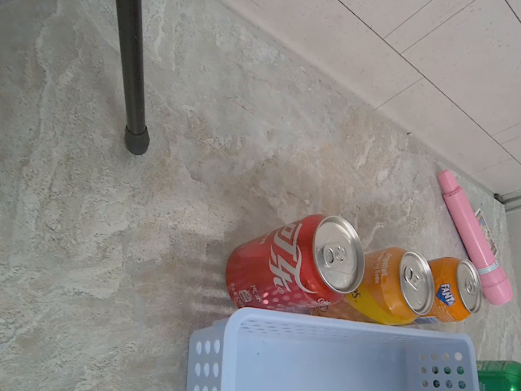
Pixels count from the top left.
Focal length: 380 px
Q1. Which way along the image's horizontal axis does the red can located at x=294, y=271 need to go to meet the green can located at x=507, y=380? Reply with left or right.
A1. right

Q2. Is the red can located at x=294, y=271 thinner than 1 in in width? Yes or no?
A2. no

Q3. Imagine someone sliding the orange can located at x=457, y=304 over to the red can located at x=294, y=271. Right or left, in the image?
A3. left

Q4. With the red can located at x=294, y=271 as the destination, does the green can located at x=507, y=380 travel closer to the camera or farther from the camera?
A4. closer

Q5. If the orange can located at x=457, y=304 were slid to the green can located at x=507, y=380, which way would it move in the image, down or up?
A5. down

